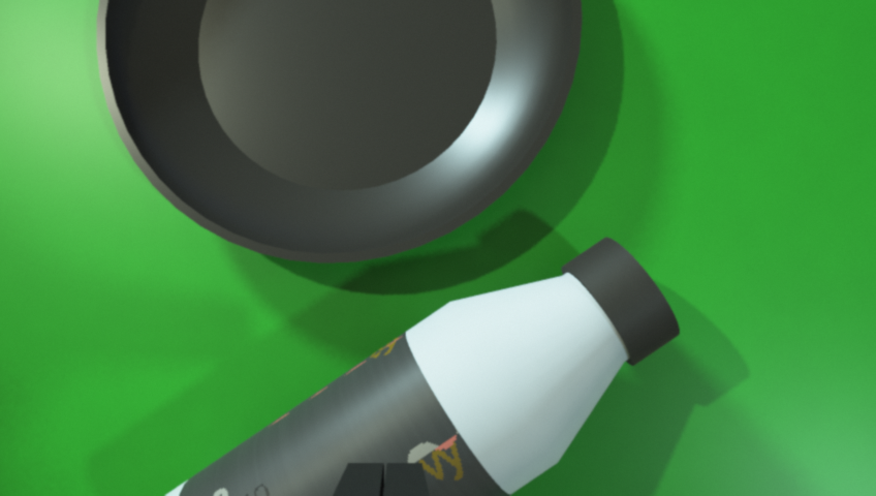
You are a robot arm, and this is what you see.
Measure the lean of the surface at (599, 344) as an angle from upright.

approximately 63 degrees

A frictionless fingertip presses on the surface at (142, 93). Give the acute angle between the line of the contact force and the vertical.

approximately 40 degrees

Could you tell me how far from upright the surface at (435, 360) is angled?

approximately 53 degrees

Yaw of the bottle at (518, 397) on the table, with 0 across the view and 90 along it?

approximately 34 degrees

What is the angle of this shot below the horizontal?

approximately 84 degrees

